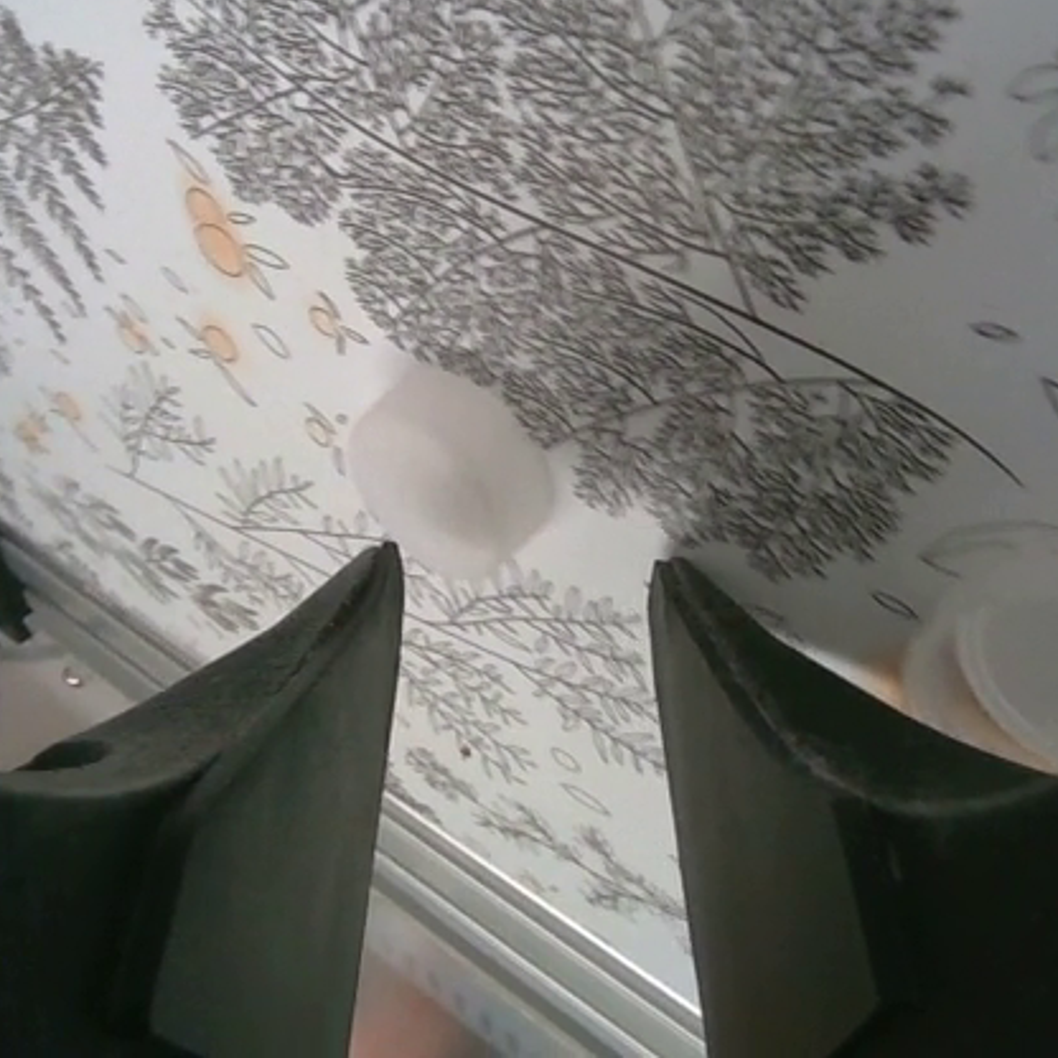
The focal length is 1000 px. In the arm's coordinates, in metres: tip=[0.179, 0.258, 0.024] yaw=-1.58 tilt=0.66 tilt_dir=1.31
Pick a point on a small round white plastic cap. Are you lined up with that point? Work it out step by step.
Small round white plastic cap: at (451, 474)
Where the gripper would land if it went straight down: (573, 524)
Offset right in the picture ≈ -0.025 m
Offset up in the picture ≈ -0.002 m
Picture right, in the arm's axes = (cos(yaw), sin(yaw)) = (cos(-1.58), sin(-1.58)) = (-0.009, -1.000)
Picture up, in the arm's axes = (-sin(yaw), cos(yaw)) = (1.000, -0.009)
Move = offset right × picture right + offset up × picture up = -0.025 × (-0.009, -1.000) + (-0.002) × (1.000, -0.009) = (-0.002, 0.025) m
New position = tip + move = (0.179, 0.258) + (-0.002, 0.025) = (0.177, 0.283) m
Distance to move = √((-0.002)² + 0.025²) = 0.025 m
Lined up (within 0.02 m)? 0.025 ≥ 0.02, so no
